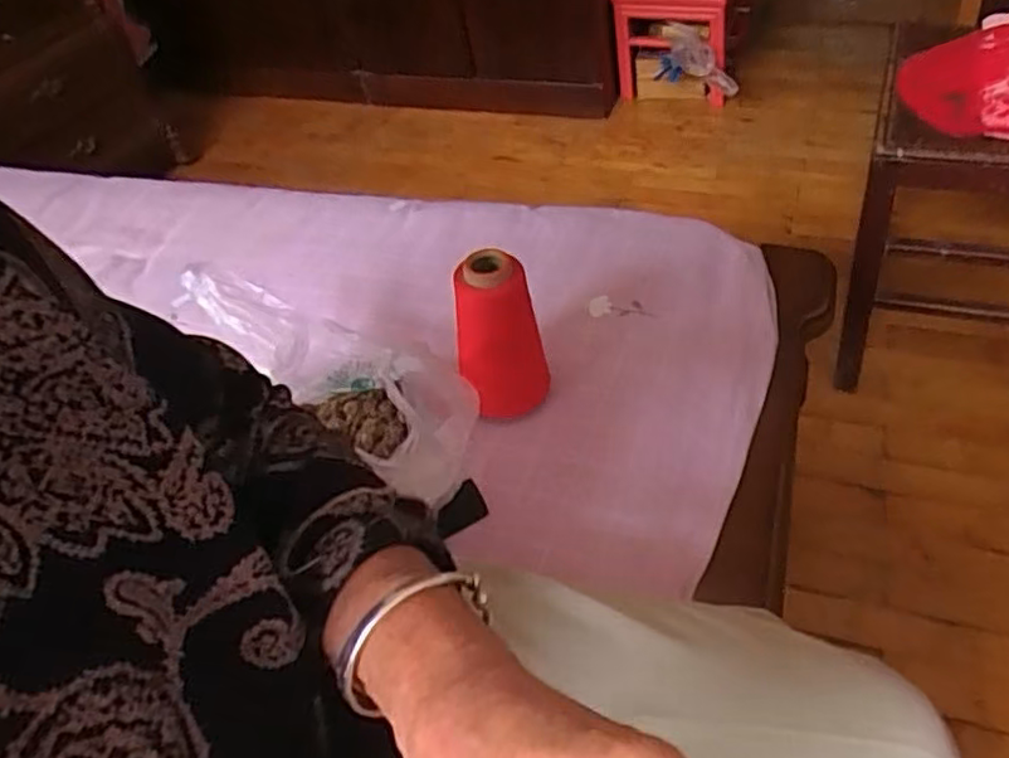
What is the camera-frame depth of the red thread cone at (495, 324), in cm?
63.9
